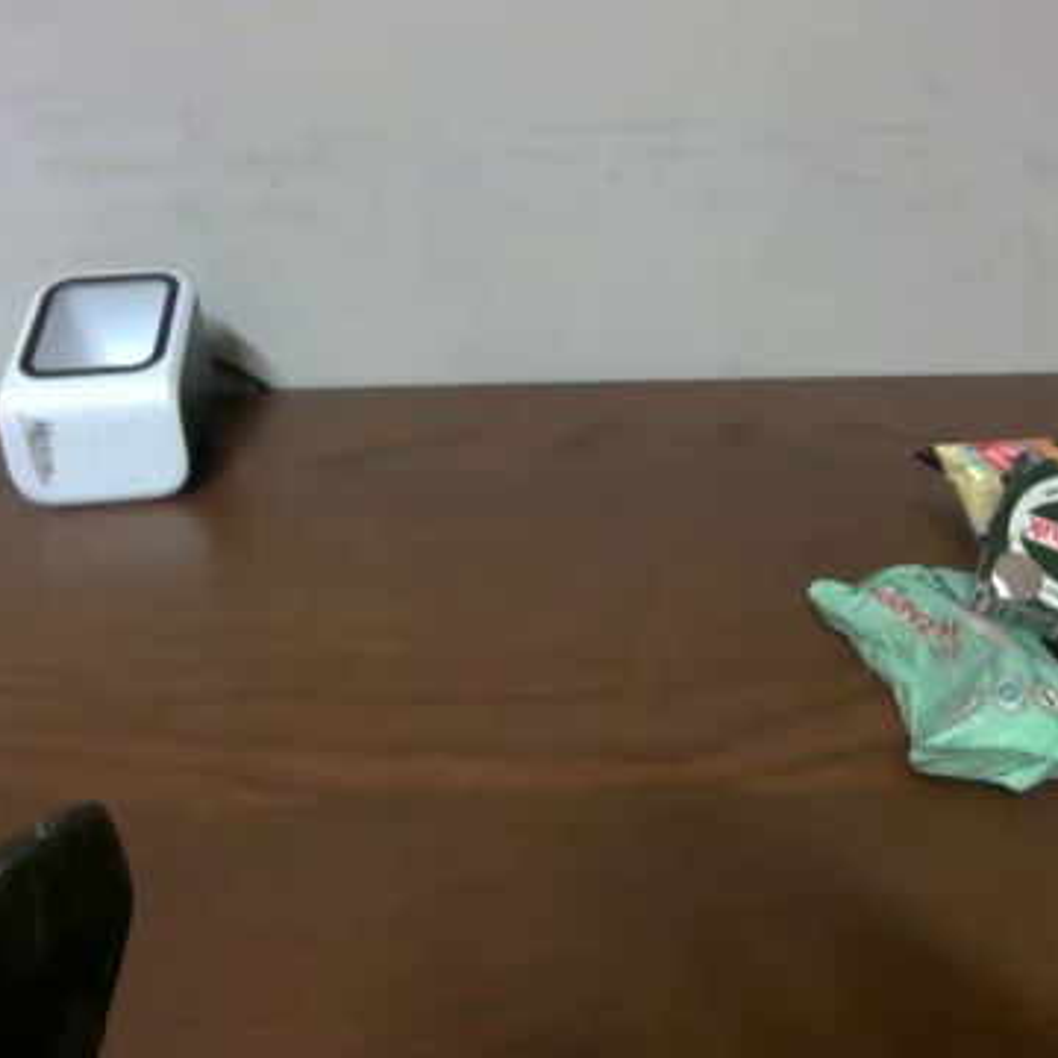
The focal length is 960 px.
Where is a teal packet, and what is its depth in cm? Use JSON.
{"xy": [1006, 724], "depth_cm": 30.7}
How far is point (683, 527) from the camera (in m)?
0.469
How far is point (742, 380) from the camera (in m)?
0.624
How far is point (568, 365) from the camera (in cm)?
61.4
